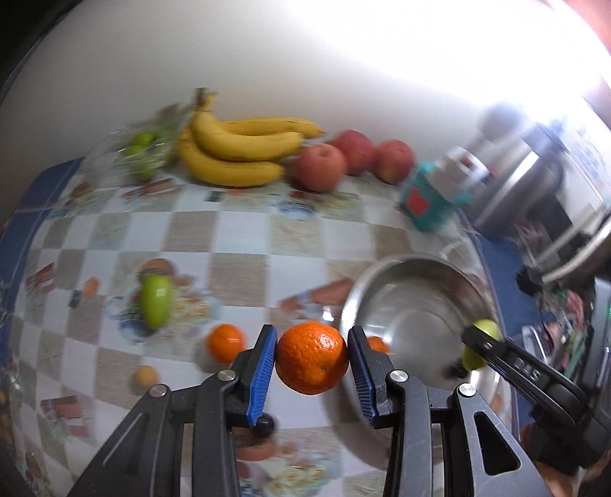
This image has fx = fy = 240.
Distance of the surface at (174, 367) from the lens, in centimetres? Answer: 18.8 cm
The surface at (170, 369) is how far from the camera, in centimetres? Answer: 18.6 cm
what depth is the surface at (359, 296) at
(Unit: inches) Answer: 9.0 in
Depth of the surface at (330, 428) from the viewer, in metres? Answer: 0.189 m
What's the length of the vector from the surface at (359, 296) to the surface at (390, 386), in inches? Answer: 6.3 in
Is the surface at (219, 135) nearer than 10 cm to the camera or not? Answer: no
